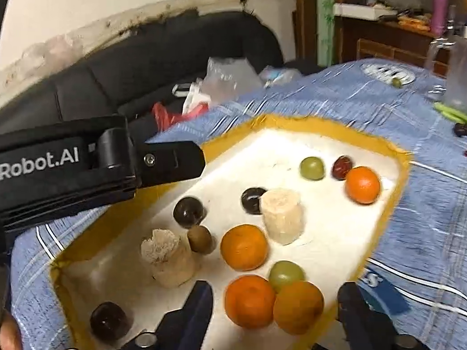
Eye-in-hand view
### Someone sharing the camera's viewpoint is told to glance toward the tray at (x=100, y=266). With 12 o'clock straight ahead, should they glance nearer 9 o'clock or 3 o'clock?
9 o'clock

### Looking at a transparency of this image from the side where it reads correctly, is the tray at (x=100, y=266) to the right or left?
left

